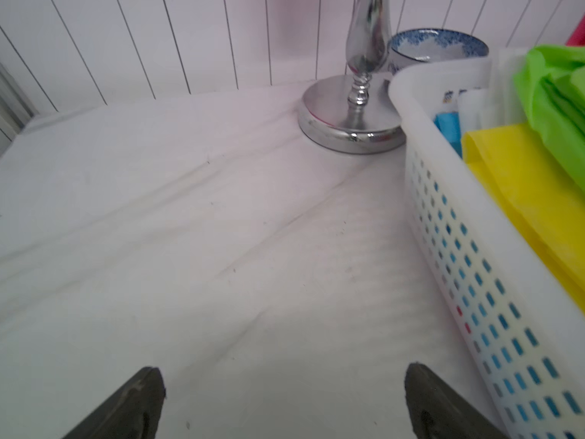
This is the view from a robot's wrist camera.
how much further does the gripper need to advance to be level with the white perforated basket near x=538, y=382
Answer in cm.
0.6cm
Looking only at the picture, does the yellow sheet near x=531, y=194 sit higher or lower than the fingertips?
higher
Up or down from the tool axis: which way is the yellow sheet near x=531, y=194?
up
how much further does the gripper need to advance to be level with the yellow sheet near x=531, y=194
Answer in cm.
6.6cm
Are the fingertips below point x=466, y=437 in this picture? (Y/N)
N
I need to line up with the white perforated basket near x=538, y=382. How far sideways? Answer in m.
0.112m to the right
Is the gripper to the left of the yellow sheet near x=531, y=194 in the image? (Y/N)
Y
